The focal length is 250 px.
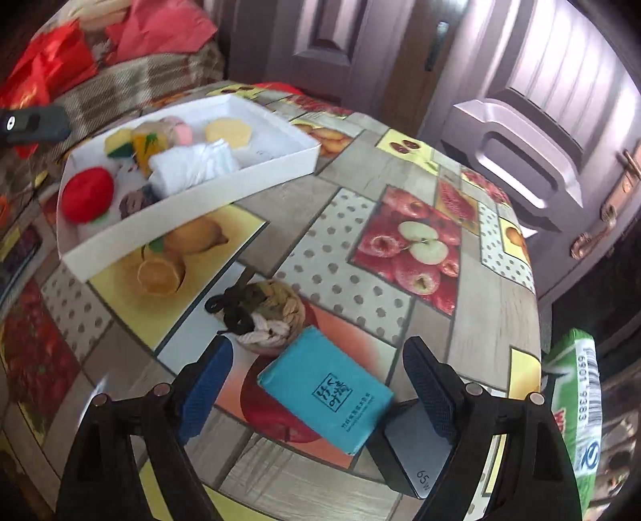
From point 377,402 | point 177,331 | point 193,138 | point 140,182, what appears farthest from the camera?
point 193,138

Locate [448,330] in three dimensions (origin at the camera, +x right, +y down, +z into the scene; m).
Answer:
(0.126, 0.057, 0.209)

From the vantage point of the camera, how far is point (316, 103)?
18.27 inches

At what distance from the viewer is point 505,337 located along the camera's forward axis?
21.2 centimetres

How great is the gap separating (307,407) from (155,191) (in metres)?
0.230

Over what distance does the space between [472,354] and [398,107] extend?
0.564 meters

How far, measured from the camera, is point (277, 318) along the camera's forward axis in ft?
0.543

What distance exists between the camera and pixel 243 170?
218mm

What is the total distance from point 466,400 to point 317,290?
0.511 feet

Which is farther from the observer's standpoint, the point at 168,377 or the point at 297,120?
the point at 297,120

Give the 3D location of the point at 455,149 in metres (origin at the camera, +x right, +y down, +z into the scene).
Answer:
(0.407, -0.359, 0.582)

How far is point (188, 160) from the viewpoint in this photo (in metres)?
0.201

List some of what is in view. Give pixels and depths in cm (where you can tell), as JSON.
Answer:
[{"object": "green wrapped pack", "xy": [577, 417]}, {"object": "teal tissue pack", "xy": [324, 396], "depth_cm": 13.2}, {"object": "grey power brick", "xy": [416, 453], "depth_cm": 10.8}]

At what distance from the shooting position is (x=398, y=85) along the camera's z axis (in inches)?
17.40

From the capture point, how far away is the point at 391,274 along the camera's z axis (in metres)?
0.233

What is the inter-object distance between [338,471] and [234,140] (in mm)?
371

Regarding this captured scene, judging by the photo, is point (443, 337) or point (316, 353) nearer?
point (316, 353)

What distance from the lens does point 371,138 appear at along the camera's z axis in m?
0.404
